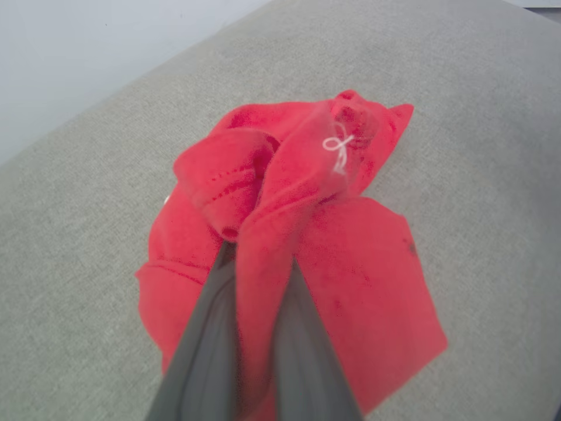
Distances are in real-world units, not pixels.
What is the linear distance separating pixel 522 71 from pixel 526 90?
0.036 meters

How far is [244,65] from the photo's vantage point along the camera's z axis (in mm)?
332

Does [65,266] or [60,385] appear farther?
[65,266]

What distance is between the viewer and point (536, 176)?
25.1cm

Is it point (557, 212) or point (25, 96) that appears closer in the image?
point (557, 212)

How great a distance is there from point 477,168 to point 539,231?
6.9cm

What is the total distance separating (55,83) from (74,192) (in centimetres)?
27.6

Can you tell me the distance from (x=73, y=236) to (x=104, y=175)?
0.063 metres

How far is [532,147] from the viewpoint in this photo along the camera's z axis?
26.6 cm

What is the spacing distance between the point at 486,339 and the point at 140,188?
0.290 m

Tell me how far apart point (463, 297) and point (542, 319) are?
0.184ft

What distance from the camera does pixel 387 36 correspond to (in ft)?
1.145

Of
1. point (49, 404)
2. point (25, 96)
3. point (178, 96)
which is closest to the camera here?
point (49, 404)

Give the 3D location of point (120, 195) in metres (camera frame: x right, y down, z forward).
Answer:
(-0.142, -0.014, 0.246)

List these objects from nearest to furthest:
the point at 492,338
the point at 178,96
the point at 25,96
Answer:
the point at 492,338, the point at 178,96, the point at 25,96

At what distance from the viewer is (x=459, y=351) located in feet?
0.633

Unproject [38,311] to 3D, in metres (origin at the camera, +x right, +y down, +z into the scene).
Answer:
(-0.178, 0.075, 0.199)

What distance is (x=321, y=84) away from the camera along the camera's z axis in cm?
30.5

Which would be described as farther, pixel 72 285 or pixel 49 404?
pixel 72 285

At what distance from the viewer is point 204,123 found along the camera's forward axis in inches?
11.16

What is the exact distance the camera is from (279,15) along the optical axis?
1.299 ft

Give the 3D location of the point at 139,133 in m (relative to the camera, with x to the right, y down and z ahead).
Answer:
(-0.146, -0.080, 0.286)

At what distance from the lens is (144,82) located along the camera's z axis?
0.345 metres
